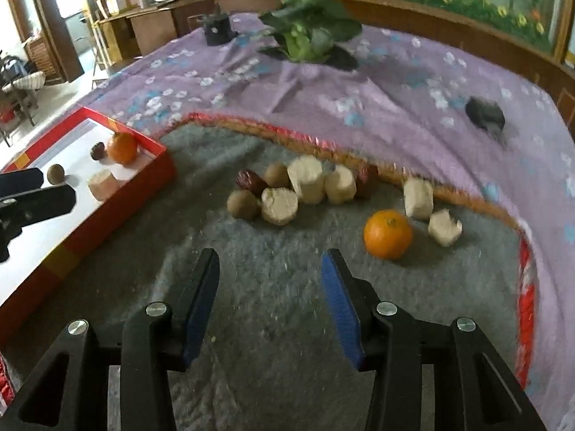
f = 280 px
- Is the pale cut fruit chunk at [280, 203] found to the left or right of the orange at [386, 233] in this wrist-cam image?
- left
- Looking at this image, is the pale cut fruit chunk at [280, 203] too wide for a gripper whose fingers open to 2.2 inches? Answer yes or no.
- no
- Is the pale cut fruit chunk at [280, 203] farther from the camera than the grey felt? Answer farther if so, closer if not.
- farther
